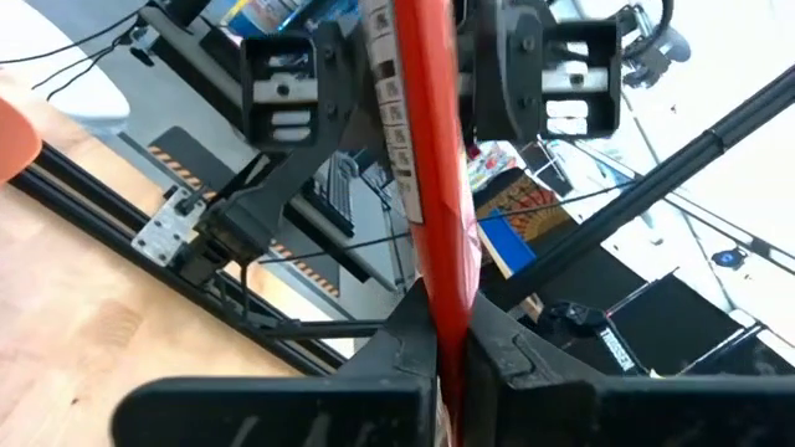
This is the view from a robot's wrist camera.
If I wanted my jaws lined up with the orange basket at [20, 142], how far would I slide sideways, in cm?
35.1 cm to the left, more or less.

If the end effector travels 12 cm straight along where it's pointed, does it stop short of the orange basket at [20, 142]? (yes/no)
Yes

